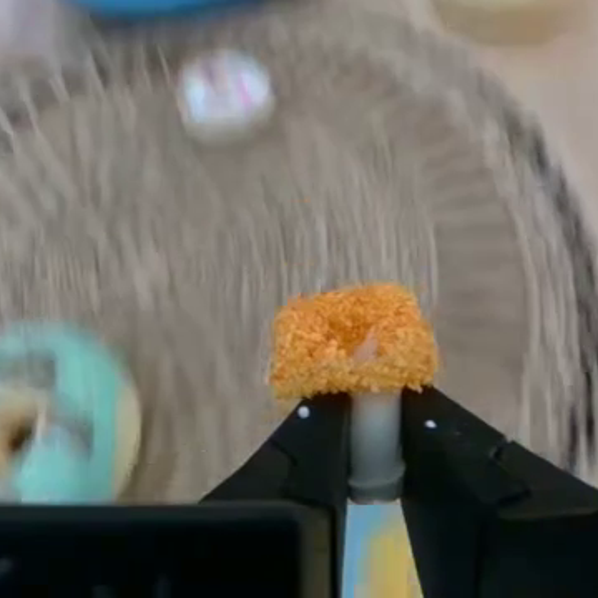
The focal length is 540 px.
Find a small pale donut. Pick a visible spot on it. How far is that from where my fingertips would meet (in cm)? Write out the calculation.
Where the fingertips would meet: pixel (373, 400), depth ≈ 10.9 cm
Small pale donut: pixel (225, 92), depth ≈ 26.0 cm
Forward = object depth - fingertip depth = 26.0 - 10.9 = 15.1 cm
Right of the fingertips ≈ -5.7 cm
Down from the fingertips ≈ -12.3 cm
Straight-line distance = sqrt(forward^2 + right^2 + down^2) = sqrt(15.1^2 + (-5.7)^2 + (-12.3)^2) = 20.3 cm
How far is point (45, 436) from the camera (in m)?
0.172
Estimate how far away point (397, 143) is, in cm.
25.3
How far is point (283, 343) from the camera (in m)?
0.114
